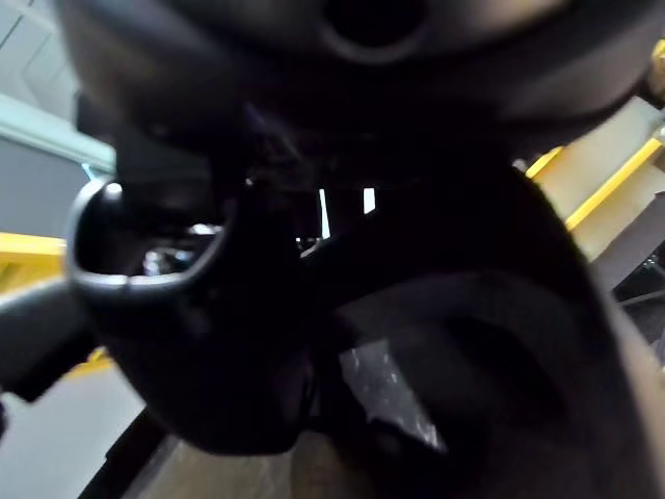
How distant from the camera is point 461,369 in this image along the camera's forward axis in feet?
0.206

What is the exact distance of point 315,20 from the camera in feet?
0.137

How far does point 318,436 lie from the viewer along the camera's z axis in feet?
0.243

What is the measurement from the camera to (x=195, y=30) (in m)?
0.042

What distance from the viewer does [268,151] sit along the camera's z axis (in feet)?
0.169

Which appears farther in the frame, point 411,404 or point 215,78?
point 411,404

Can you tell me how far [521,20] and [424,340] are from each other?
0.182 ft

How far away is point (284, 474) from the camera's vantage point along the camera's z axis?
0.075m

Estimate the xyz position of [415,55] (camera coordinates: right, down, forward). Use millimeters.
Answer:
(10, -26, 41)

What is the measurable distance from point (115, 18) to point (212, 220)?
0.100 feet

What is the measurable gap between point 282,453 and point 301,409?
0.014 m

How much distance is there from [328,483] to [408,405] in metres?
0.025

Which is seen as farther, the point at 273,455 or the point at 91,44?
the point at 273,455

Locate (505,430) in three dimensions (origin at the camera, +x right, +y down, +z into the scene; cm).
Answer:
(3.3, 3.5, 6.3)

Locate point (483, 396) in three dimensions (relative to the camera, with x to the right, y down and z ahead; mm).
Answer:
(30, 29, 65)

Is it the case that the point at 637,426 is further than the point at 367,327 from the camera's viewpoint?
No

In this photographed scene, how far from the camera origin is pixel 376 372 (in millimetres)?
72

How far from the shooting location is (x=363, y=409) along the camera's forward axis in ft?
0.241

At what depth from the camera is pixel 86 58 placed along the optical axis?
0.047m

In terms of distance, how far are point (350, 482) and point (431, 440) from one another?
0.021 meters

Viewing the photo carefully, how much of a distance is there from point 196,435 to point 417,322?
0.051 m
